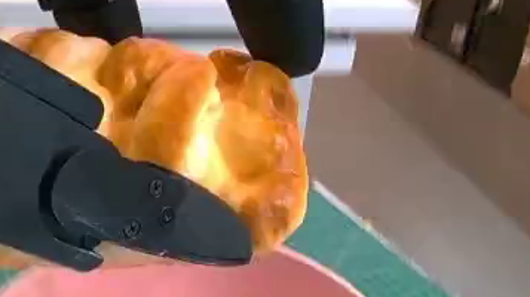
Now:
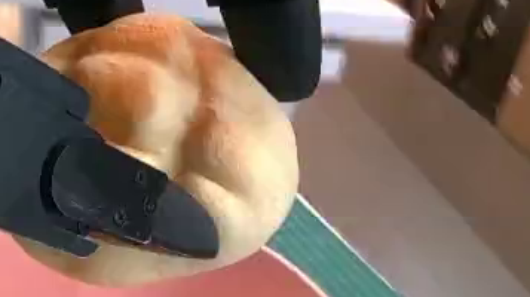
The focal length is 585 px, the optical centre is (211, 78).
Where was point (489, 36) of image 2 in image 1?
[496, 11]
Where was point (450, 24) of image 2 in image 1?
[457, 3]
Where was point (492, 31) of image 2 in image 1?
[499, 7]
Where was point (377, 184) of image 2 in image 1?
[398, 170]
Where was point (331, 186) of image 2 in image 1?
[353, 175]
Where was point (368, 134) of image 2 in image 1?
[385, 120]
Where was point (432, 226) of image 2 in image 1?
[457, 206]
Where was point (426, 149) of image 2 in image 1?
[444, 130]
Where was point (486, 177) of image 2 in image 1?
[505, 153]
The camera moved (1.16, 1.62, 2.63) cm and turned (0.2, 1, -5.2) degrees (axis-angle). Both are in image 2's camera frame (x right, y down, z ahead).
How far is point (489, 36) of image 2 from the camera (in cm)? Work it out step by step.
Match in image 1: (496, 11)
Lens distortion: small
Corrected for the turn = (496, 11) rotated by (-0.2, -1, 5.2) degrees = (488, 39)
Shift in y = 39 - 36 = 3 px, too small to triangulate
Estimated depth ≈ 291.0 cm
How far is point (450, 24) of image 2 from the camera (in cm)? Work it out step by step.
Match in image 1: (457, 3)
Lens distortion: small
Corrected for the turn = (457, 3) rotated by (-0.2, -1, 5.2) degrees = (451, 28)
Shift in y = 28 - 24 = 4 px, too small to triangulate
Estimated depth ≈ 320.4 cm
